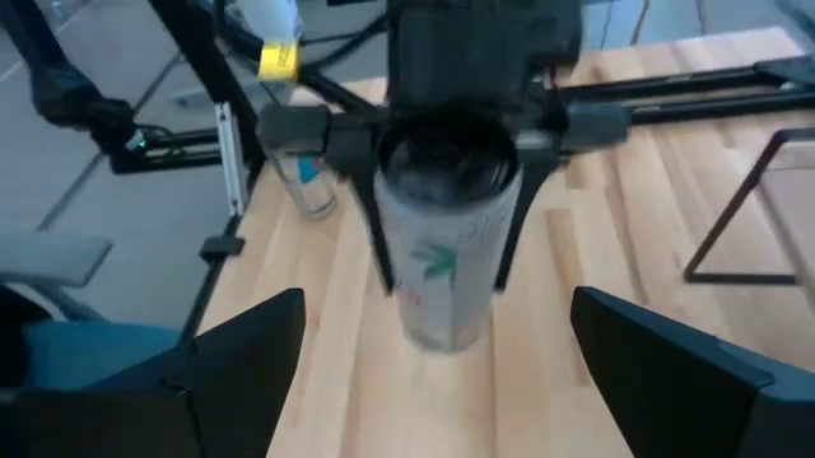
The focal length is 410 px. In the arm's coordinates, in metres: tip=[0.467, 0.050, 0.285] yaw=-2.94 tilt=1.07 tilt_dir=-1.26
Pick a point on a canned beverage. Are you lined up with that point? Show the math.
Canned beverage: pixel (446, 192)
Where the gripper would land if lowered vertically: below the image
Gap right in the image ≈ 0.004 m
Gap up in the image ≈ 0.052 m
Image right, in the arm's axes = (cos(yaw), sin(yaw)) = (cos(-2.94), sin(-2.94)) = (-0.980, -0.200)
Image up, in the arm's axes = (-sin(yaw), cos(yaw)) = (0.200, -0.980)
Move = gap right · image right + gap up · image up = 0.004 · (-0.980, -0.200) + 0.052 · (0.200, -0.980) = (0.006, -0.052) m
Target = tip + move = (0.467, 0.050) + (0.006, -0.052) = (0.473, -0.002) m
Distance to move = √(0.006² + (-0.052)²) = 0.052 m
Lined up (within 0.02 m)? 0.052 ≥ 0.02, so no
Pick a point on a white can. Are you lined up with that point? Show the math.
White can: pixel (446, 243)
Where the gripper would land if lowered vertically: below the image
Gap right in the image ≈ 0.001 m
Gap up in the image ≈ 0.044 m
Image right, in the arm's axes = (cos(yaw), sin(yaw)) = (cos(-2.94), sin(-2.94)) = (-0.980, -0.200)
Image up, in the arm's axes = (-sin(yaw), cos(yaw)) = (0.200, -0.980)
Move = gap right · image right + gap up · image up = 0.001 · (-0.980, -0.200) + 0.044 · (0.200, -0.980) = (0.008, -0.043) m
Target = tip + move = (0.467, 0.050) + (0.008, -0.043) = (0.475, 0.007) m
Distance to move = √(0.008² + (-0.043)²) = 0.044 m
Lined up (within 0.02 m)? 0.044 ≥ 0.02, so no
